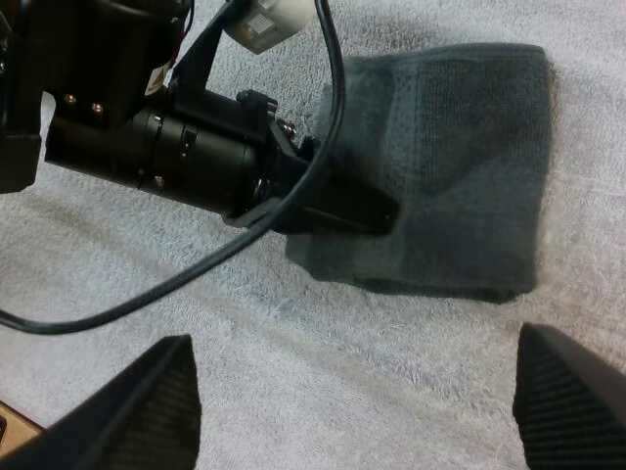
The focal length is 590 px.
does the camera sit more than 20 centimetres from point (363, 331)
Yep
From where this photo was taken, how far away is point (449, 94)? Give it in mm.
366 millimetres
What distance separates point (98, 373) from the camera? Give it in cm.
46.5 centimetres
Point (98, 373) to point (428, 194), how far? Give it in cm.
29.0 centimetres
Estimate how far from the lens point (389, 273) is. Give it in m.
0.373 metres
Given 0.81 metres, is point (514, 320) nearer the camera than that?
Yep
